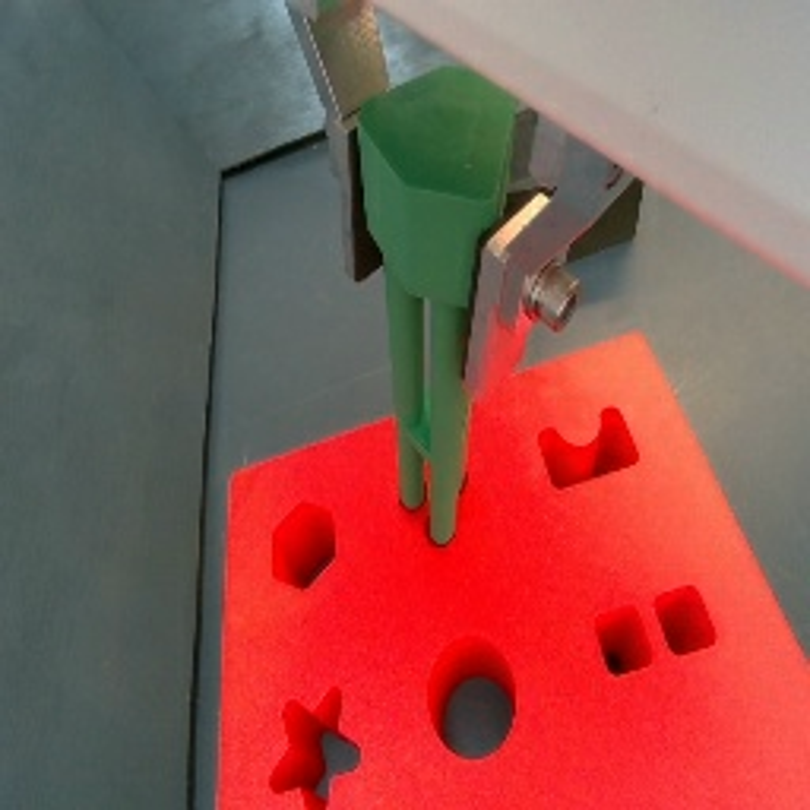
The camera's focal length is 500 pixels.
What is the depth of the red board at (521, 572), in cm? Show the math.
Real size ≈ 23.3 cm
Endpoints: (229, 572), (757, 572)
Size in pixels = 757 - 229 = 528 px
Depth = focal length × real size / size in pixels = 500 × 23.3 / 528 = 22.1 cm
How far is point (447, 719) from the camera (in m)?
0.240
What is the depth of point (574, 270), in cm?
35.8
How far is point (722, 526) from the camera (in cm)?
20.8
